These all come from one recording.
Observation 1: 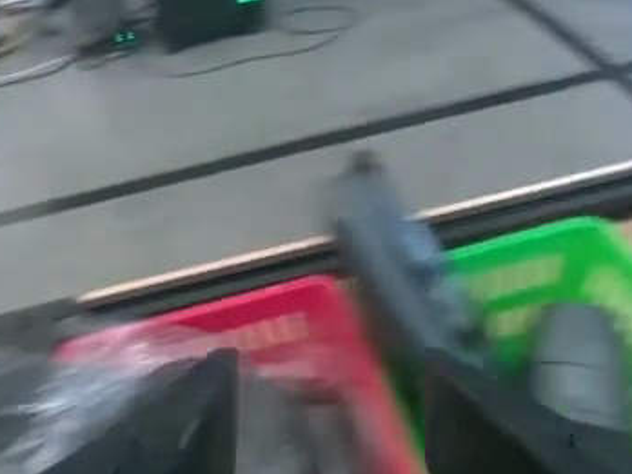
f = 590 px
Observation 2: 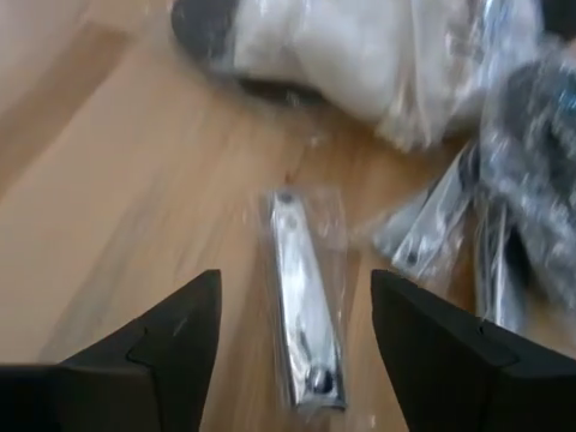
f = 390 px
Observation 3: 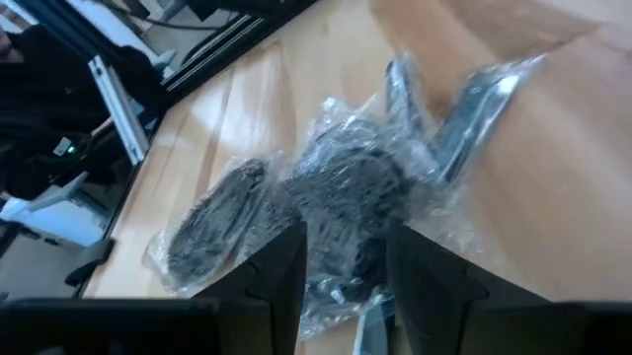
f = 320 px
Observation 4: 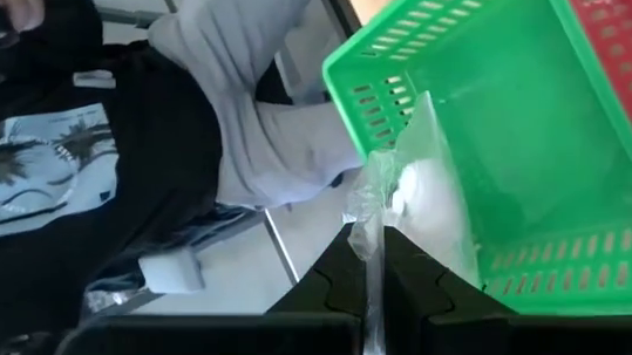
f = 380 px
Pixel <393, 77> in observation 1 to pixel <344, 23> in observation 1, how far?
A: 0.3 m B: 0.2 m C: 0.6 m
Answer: C
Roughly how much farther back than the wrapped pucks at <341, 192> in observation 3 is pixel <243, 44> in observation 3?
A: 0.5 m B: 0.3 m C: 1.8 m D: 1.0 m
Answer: B
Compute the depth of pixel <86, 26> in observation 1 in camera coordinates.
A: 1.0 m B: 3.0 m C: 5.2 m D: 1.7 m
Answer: B
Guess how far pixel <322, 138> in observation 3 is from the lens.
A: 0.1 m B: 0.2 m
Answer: B
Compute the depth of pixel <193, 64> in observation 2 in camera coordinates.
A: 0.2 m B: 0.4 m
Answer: A
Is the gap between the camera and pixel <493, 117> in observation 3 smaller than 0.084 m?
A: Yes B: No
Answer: B
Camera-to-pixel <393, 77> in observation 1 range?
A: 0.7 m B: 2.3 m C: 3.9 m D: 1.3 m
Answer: B
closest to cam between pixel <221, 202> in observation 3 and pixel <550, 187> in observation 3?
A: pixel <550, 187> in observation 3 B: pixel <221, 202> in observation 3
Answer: A
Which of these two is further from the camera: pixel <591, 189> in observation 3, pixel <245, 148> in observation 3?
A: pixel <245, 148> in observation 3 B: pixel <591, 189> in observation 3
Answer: A
